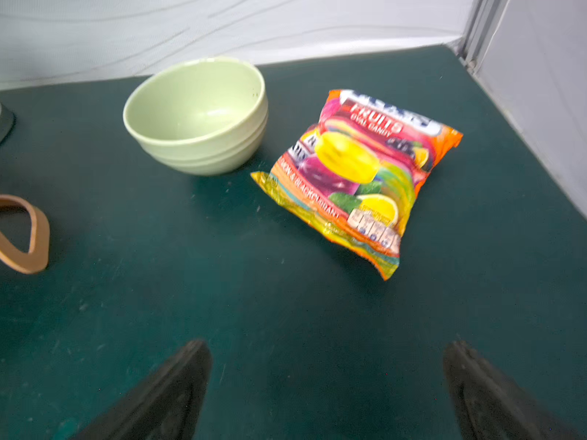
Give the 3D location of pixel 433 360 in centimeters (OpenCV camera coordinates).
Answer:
(9.0, 8.5, 15.2)

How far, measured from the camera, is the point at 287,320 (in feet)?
0.58

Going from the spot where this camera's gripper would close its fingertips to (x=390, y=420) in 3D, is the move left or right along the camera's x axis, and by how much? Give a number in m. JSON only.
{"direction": "right", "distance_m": 0.045}

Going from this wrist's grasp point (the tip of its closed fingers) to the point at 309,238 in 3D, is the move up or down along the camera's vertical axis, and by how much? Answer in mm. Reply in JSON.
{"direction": "up", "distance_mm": 34}

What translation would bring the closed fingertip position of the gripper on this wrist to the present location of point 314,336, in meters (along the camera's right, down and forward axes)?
(0.003, 0.025, 0.075)

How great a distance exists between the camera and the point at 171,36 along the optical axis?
1.213ft

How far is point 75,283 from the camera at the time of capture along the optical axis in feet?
0.71

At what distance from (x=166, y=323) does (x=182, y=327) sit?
13 millimetres

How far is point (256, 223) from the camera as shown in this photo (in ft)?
0.74

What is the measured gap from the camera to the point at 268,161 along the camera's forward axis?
26.4cm

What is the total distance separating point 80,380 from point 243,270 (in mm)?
116

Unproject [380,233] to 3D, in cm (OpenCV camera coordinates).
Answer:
(6.0, 0.8, 16.5)

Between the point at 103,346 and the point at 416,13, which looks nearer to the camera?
the point at 103,346

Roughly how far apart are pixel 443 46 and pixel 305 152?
341 millimetres

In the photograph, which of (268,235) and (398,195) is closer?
(398,195)

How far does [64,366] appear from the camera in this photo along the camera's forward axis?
184 millimetres

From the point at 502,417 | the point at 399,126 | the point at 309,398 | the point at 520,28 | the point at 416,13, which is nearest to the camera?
the point at 502,417

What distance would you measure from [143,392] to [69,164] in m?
0.31

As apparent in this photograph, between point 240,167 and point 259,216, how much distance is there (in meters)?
0.06

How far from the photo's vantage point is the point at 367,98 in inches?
8.69

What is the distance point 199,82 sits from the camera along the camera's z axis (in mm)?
263

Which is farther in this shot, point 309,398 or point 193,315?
point 193,315

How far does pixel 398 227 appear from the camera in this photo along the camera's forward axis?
0.17m

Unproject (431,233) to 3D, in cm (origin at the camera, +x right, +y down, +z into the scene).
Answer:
(11.8, 1.1, 19.8)

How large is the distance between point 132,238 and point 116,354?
87 mm

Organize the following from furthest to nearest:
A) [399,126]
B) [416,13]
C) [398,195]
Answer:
1. [416,13]
2. [399,126]
3. [398,195]

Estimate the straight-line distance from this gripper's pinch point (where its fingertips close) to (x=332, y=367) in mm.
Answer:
76
